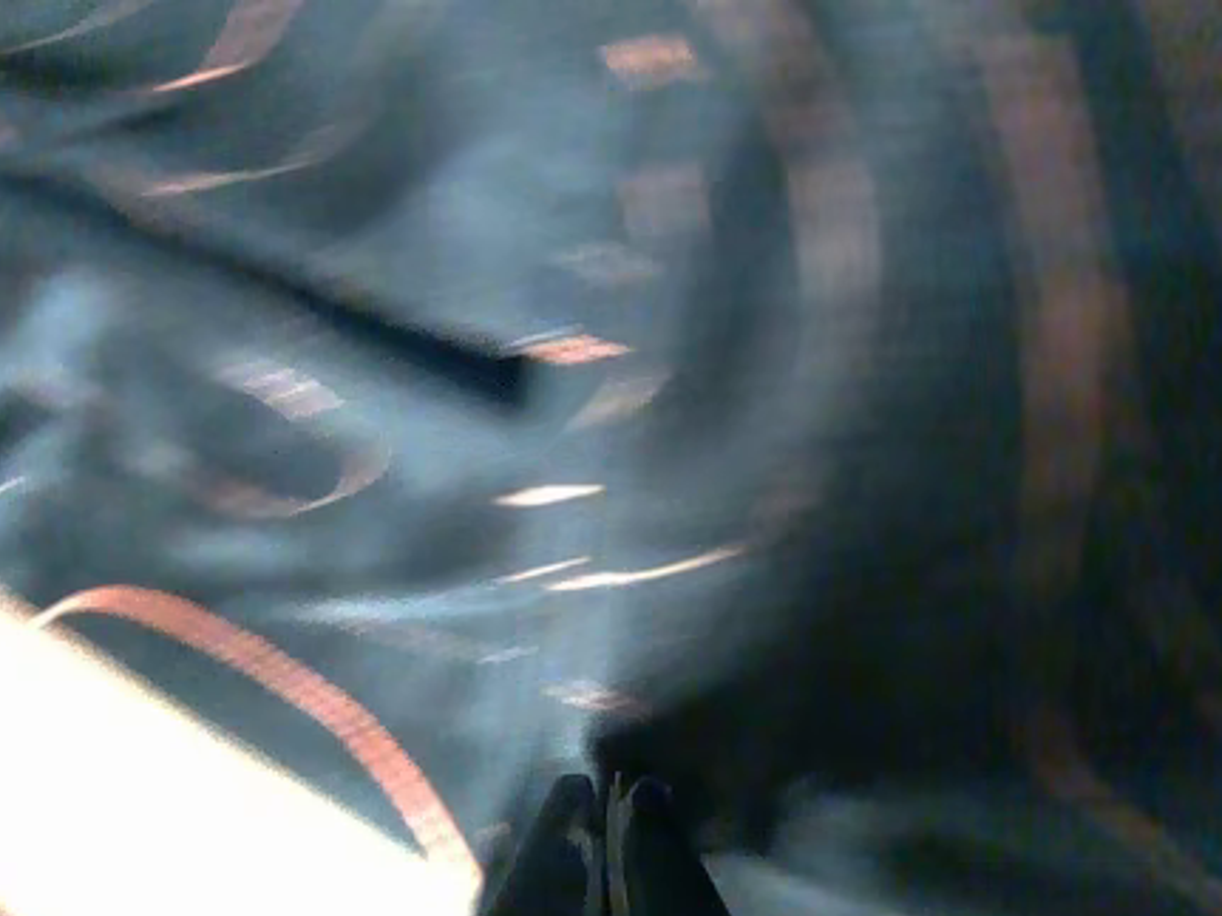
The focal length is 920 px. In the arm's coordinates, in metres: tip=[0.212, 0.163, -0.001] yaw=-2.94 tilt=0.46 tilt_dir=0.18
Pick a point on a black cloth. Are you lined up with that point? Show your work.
Black cloth: pixel (792, 406)
Going straight down, the gripper lands at: (639, 781)
Gap right in the image ≈ 0.015 m
Gap up in the image ≈ 0.047 m
Image right, in the arm's axes = (cos(yaw), sin(yaw)) = (cos(-2.94), sin(-2.94)) = (-0.980, -0.200)
Image up, in the arm's axes = (-sin(yaw), cos(yaw)) = (0.200, -0.980)
Move = gap right × image right + gap up × image up = 0.015 × (-0.980, -0.200) + 0.047 × (0.200, -0.980) = (-0.005, -0.049) m
Target = tip + move = (0.212, 0.163) + (-0.005, -0.049) = (0.207, 0.114) m
Length of the move = √((-0.005)² + (-0.049)²) = 0.049 m
Lined up (within 0.02 m)? 0.049 ≥ 0.02, so no
